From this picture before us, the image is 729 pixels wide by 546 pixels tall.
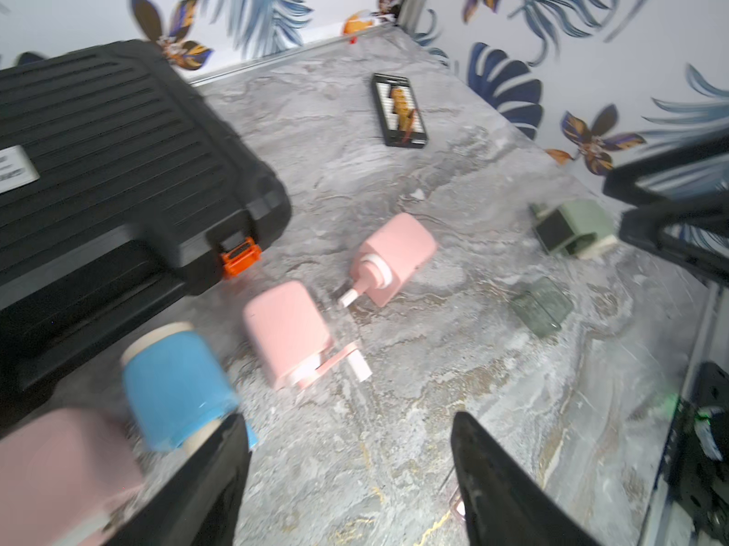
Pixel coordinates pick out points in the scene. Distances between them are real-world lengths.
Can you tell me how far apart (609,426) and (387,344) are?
0.27 meters

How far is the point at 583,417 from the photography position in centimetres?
36.5

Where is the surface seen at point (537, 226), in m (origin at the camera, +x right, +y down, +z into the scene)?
(0.256, -0.066, 0.463)

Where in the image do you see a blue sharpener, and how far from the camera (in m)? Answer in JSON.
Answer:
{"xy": [176, 383], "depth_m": 0.196}

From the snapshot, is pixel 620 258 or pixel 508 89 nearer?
pixel 620 258

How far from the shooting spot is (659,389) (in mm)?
410

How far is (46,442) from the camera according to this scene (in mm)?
172

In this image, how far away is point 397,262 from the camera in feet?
0.94

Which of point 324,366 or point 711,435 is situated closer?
point 324,366

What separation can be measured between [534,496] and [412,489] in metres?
0.26

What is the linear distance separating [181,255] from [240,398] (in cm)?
12.9

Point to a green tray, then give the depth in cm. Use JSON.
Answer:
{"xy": [541, 305], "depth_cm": 41.4}

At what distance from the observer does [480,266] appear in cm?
41.4

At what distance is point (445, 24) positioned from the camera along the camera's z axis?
64.0 cm

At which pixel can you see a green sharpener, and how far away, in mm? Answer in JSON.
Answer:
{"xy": [575, 226], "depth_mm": 415}

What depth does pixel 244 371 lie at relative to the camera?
0.29 metres

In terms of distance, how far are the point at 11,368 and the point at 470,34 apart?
0.81 m

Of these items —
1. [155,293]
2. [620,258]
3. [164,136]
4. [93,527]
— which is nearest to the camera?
[93,527]

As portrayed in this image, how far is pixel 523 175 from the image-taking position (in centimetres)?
52.0

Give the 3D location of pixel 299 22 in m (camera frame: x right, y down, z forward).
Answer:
(-0.115, -0.413, 0.514)
